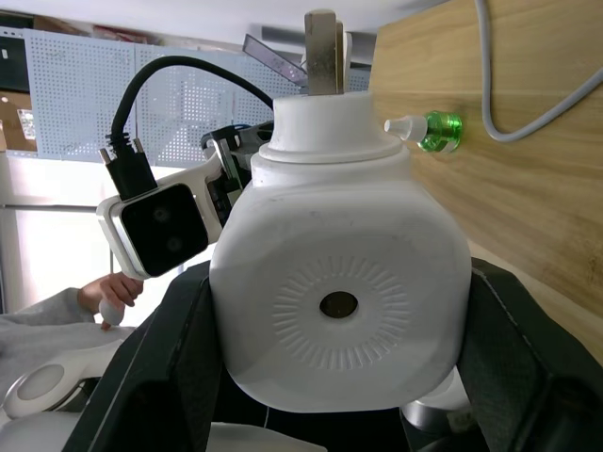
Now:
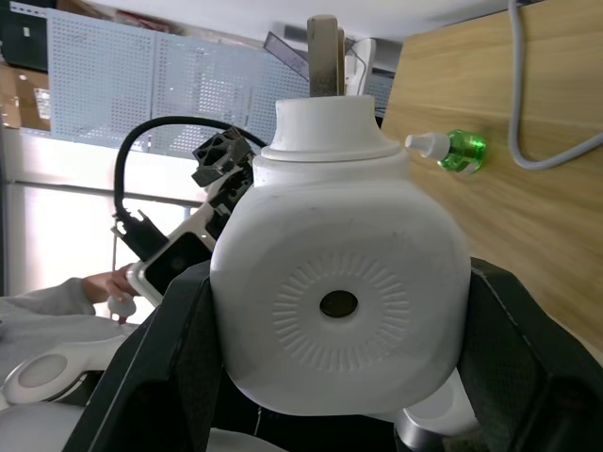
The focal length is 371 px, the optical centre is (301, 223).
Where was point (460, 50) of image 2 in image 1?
[430, 34]
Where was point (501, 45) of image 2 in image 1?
[468, 26]
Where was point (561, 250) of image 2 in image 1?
[539, 216]
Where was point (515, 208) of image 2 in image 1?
[494, 180]
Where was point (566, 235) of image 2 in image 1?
[542, 201]
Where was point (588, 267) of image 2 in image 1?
[564, 229]
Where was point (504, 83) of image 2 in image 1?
[474, 61]
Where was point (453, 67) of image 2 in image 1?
[426, 51]
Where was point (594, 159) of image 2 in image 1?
[561, 125]
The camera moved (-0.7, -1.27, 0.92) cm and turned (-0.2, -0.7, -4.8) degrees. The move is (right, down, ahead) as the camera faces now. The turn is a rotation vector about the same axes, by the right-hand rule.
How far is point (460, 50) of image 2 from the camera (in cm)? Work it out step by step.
In image 1: (430, 34)
Lens distortion: small
With the camera's turn undone = (430, 34) rotated by (0.2, 0.7, 4.8) degrees = (451, 43)
Parallax in x = 451 − 460 = -9 px, too small to triangulate
Estimated depth ≈ 46.0 cm
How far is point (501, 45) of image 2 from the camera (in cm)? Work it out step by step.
In image 1: (468, 26)
Lens distortion: small
With the camera's turn undone = (468, 26) rotated by (0.2, 0.7, 4.8) degrees = (490, 38)
Parallax in x = 490 − 501 = -11 px
Pixels from centre = 490 − 301 = 189 px
Depth = (focal length × move right − pixels from centre × move ahead) ÷ parallax = (371 × (-0.7) − 189 × 0.92) ÷ (-11) = (-259.7 − 173.88) ÷ (-11) = -433.58 ÷ (-11) = 39.4 cm
